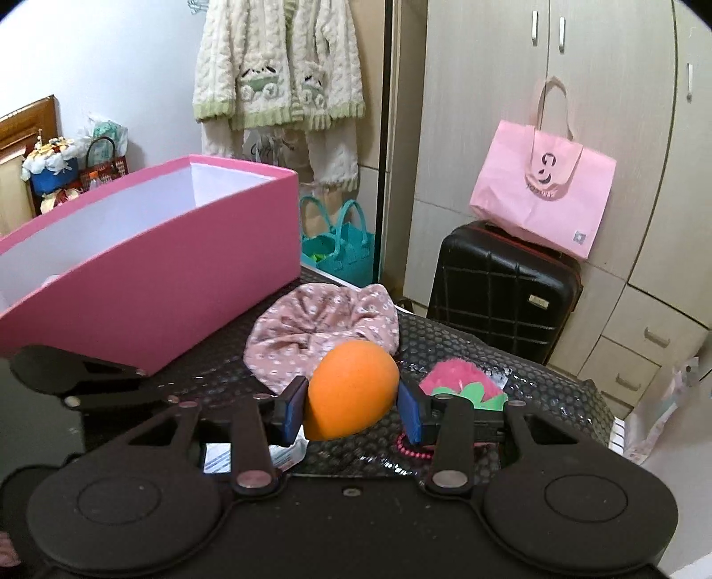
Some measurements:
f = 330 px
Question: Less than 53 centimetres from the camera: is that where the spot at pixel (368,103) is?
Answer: No

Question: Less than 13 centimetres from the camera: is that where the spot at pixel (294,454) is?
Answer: No

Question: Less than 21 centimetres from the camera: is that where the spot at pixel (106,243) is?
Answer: No

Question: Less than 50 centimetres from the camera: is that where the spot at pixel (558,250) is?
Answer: No

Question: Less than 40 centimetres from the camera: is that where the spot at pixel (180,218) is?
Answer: Yes

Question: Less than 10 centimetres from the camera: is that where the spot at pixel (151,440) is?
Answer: Yes

